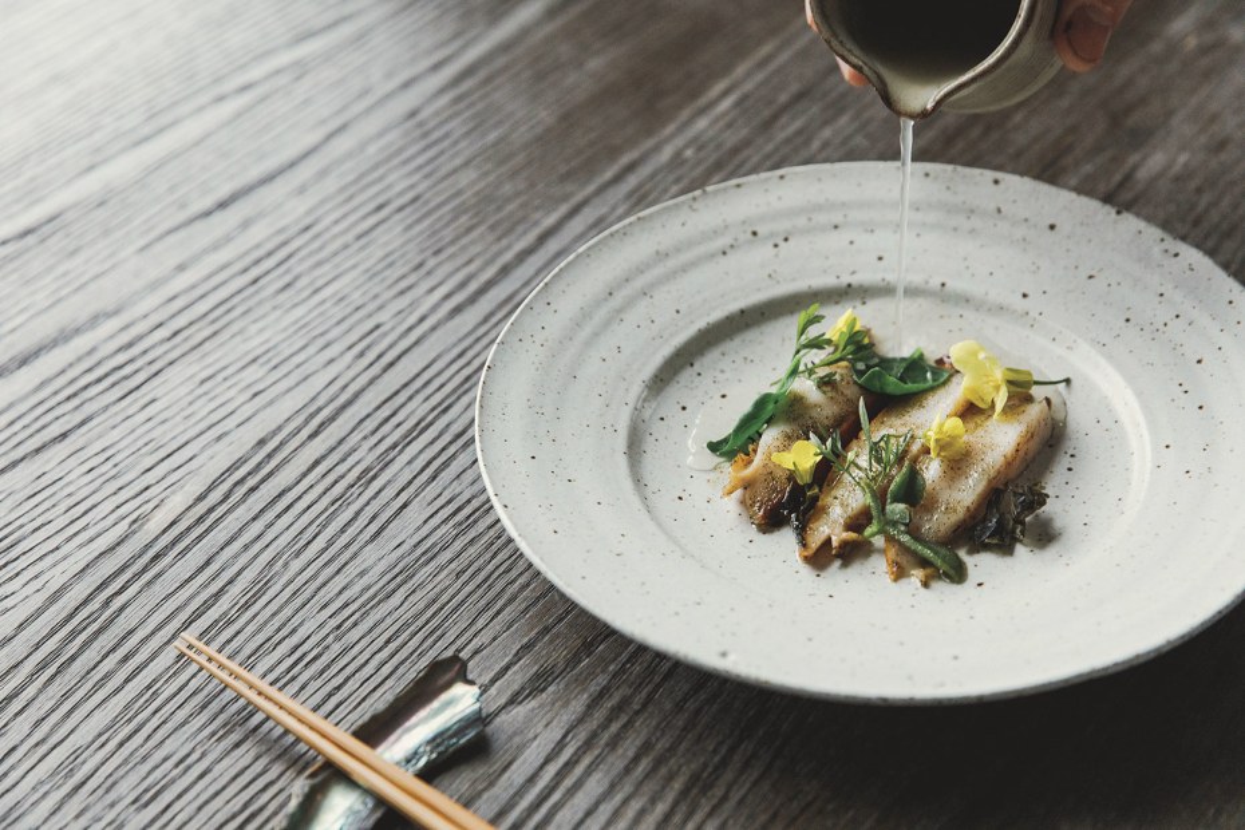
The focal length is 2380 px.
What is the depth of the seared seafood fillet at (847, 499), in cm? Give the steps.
Edges: (955, 373), (809, 562)
Actual span ≈ 8.9 cm
Apparent span = √((955 - 809)² + (562 - 373)²) = 239 px
Depth = focal length · actual span / apparent span = 2380 · 8.9 / 239 = 88.6 cm
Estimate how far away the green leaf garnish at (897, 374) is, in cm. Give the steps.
Edges: (855, 380), (952, 369)
Actual span ≈ 3.8 cm
Apparent span = √((952 - 855)² + (380 - 369)²) = 98 px
Depth = focal length · actual span / apparent span = 2380 · 3.8 / 98 = 92.3 cm
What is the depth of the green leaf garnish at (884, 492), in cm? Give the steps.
Edges: (863, 403), (945, 580)
Actual span ≈ 7.2 cm
Apparent span = √((945 - 863)² + (580 - 403)²) = 195 px
Depth = focal length · actual span / apparent span = 2380 · 7.2 / 195 = 87.9 cm
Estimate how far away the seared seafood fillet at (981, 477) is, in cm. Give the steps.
Edges: (1042, 397), (914, 535)
Actual span ≈ 7.0 cm
Apparent span = √((1042 - 914)² + (535 - 397)²) = 188 px
Depth = focal length · actual span / apparent span = 2380 · 7.0 / 188 = 88.6 cm
